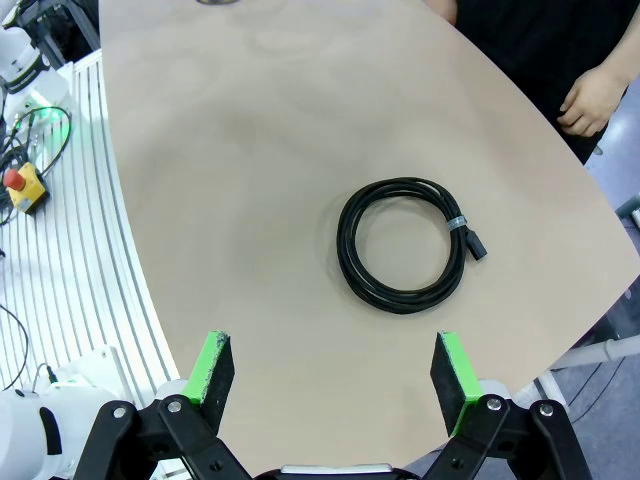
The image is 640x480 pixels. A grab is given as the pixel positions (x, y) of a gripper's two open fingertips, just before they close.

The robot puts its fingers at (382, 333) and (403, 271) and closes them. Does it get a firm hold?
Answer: Yes

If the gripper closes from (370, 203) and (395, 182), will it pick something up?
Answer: No

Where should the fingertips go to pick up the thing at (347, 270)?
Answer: [[436, 261], [469, 278]]

